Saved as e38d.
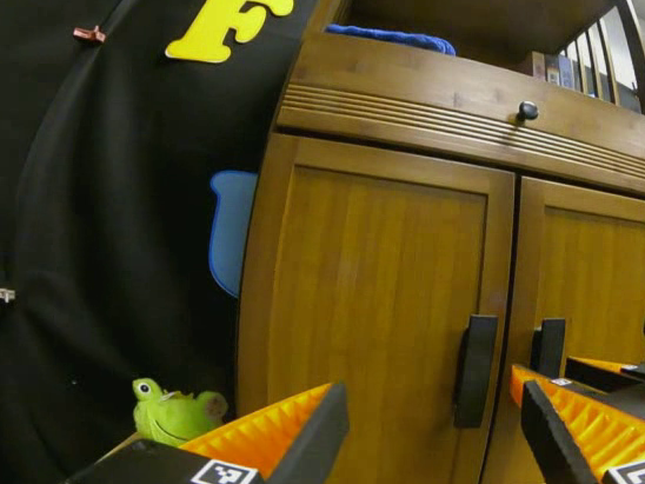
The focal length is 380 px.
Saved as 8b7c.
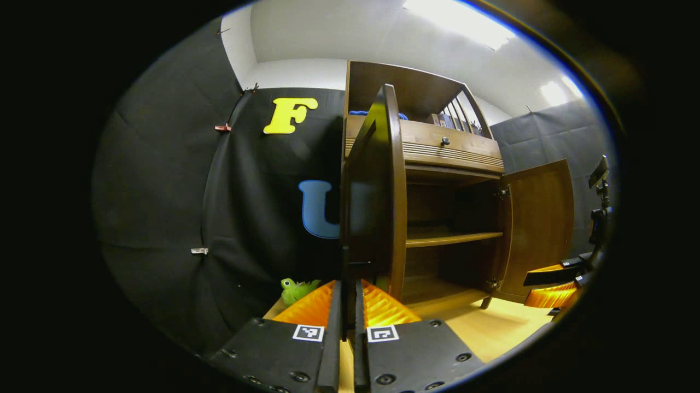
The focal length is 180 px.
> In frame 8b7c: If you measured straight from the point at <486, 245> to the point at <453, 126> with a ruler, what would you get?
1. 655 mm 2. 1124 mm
1. 655 mm
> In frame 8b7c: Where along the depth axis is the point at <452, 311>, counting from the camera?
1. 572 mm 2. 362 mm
2. 362 mm
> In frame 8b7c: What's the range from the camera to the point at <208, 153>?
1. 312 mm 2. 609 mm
2. 609 mm
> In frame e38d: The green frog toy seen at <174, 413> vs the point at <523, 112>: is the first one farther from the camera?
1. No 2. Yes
2. Yes
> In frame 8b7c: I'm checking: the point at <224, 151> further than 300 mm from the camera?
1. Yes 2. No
1. Yes
